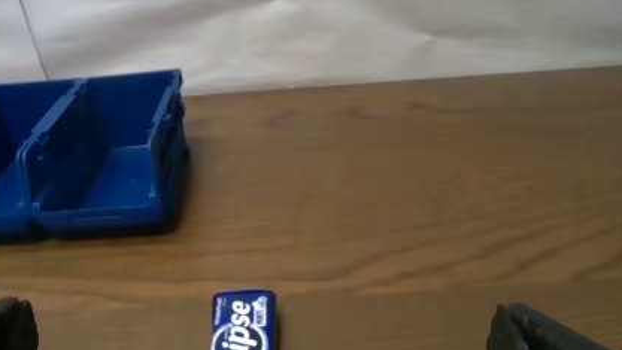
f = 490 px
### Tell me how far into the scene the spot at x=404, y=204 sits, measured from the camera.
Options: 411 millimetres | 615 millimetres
411 millimetres

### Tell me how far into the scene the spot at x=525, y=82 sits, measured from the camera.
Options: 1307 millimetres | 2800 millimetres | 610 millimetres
610 millimetres

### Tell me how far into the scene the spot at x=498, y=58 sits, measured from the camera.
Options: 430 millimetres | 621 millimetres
621 millimetres

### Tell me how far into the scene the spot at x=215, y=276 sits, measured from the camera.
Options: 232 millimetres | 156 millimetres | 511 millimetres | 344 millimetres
344 millimetres

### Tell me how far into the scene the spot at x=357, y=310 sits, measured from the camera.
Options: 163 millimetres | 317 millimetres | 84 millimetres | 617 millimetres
317 millimetres

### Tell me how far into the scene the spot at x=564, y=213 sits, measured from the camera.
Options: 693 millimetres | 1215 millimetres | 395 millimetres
395 millimetres

